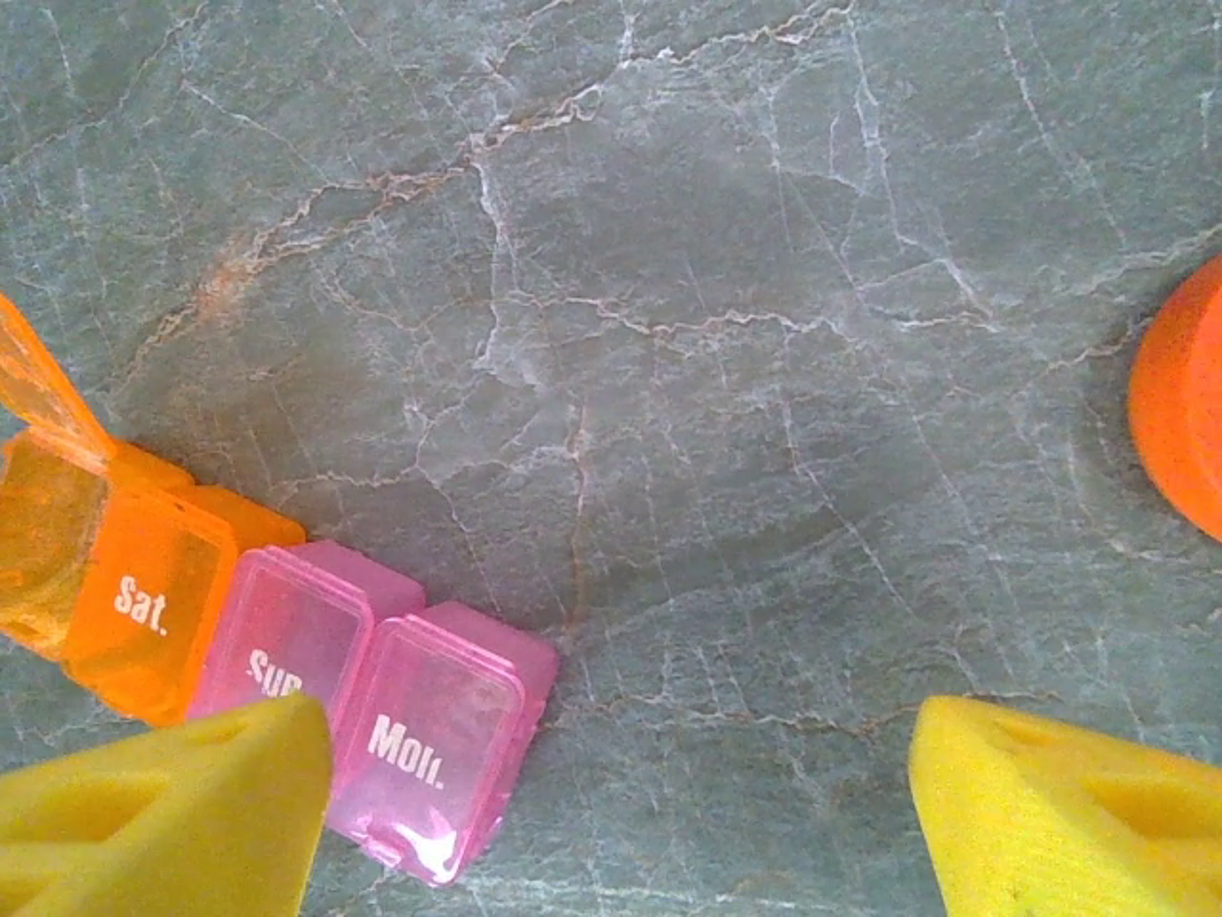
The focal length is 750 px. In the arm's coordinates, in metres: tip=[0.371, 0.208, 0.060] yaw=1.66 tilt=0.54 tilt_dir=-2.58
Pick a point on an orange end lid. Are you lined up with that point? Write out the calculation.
Orange end lid: at (1177, 371)
Spot straight below the gripper: (683, 654)
Offset right in the picture ~ 0.072 m
Offset up in the picture ~ 0.046 m
Picture right, in the arm's axes = (cos(yaw), sin(yaw)) = (cos(1.66), sin(1.66)) = (-0.089, 0.996)
Picture up, in the arm's axes = (-sin(yaw), cos(yaw)) = (-0.996, -0.089)
Move = offset right * picture right + offset up * picture up = 0.072 * (-0.089, 0.996) + 0.046 * (-0.996, -0.089) = (-0.052, 0.068) m
Target = tip + move = (0.371, 0.208) + (-0.052, 0.068) = (0.319, 0.276) m
Distance to move = sqrt((-0.052)**2 + 0.068**2) = 0.086 m
Lined up (within 0.02 m)? 0.086 >= 0.02, so no
